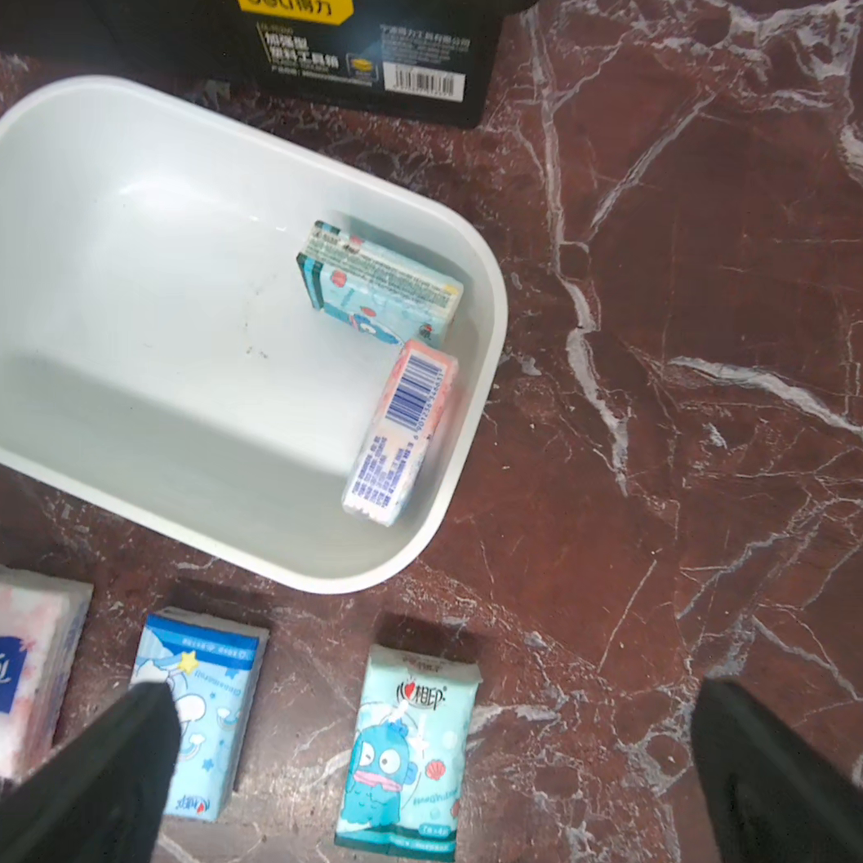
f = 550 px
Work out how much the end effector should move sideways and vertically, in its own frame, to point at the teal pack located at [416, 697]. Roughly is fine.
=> 1 cm to the left, 13 cm down.
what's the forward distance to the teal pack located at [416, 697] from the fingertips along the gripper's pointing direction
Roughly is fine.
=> Roughly 10 cm.
